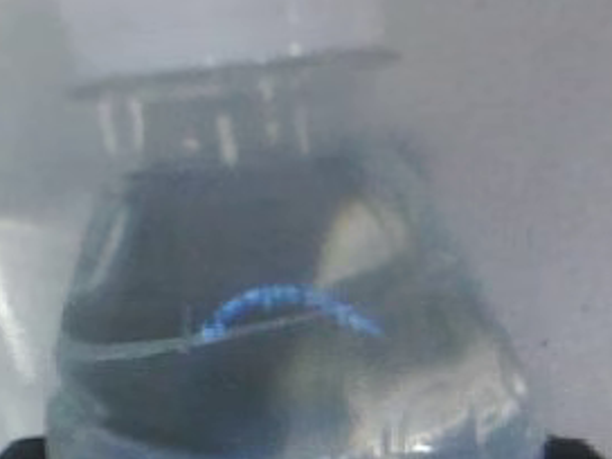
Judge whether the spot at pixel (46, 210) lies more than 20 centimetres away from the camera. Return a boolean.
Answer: false
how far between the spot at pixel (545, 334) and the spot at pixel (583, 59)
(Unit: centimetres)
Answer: 4.1 centimetres
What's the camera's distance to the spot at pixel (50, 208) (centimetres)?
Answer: 15.9 centimetres
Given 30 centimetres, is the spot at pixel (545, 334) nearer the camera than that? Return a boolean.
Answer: true
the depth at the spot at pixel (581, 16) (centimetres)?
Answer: 16.5 centimetres
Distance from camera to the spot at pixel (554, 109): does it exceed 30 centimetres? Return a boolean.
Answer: false
